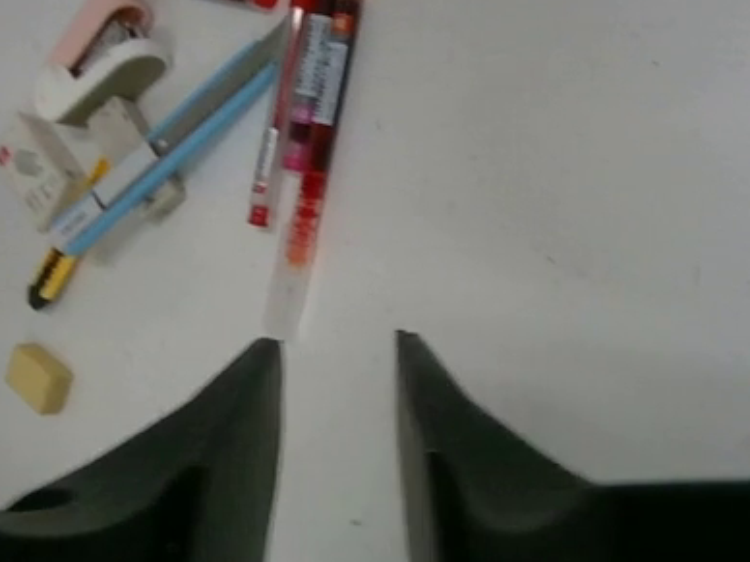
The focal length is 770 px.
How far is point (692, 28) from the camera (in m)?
0.221
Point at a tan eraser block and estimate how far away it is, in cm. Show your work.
Pixel: (39, 377)
Edge pixels: (12, 350), (64, 402)
Size in the image = √((64 - 12)² + (402 - 350)²) = 74 px
True size ≈ 3.8 cm
Distance from the camera = focal length × true size / size in the image = 770 × 3.8 / 74 = 39.5 cm
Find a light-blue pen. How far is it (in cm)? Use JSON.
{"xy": [178, 141], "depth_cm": 30.9}
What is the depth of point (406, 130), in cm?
27.1
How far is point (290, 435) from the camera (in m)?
0.300
